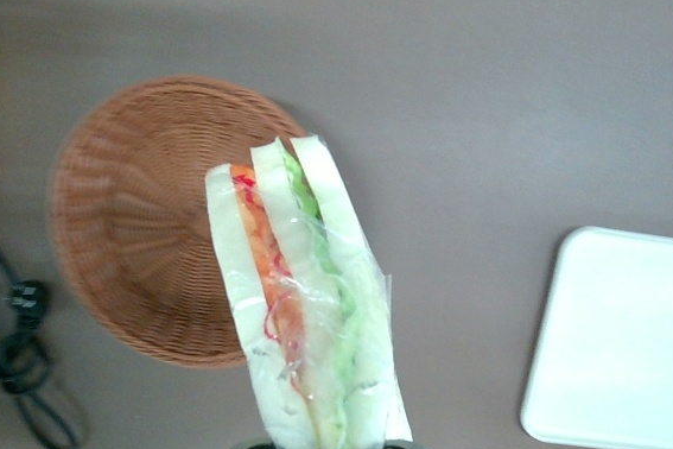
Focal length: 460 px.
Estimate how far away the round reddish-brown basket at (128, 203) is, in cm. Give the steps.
Physical size ≈ 28.3 cm
Edge pixels: (128, 345), (200, 77)
Size in the image = √((200 - 128)² + (345 - 77)²) = 278 px
Distance from the camera = focal length · physical size / size in the image = 460 · 28.3 / 278 = 46.8 cm
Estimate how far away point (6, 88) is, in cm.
47.7
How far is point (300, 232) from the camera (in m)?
0.156
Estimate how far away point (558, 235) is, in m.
0.512
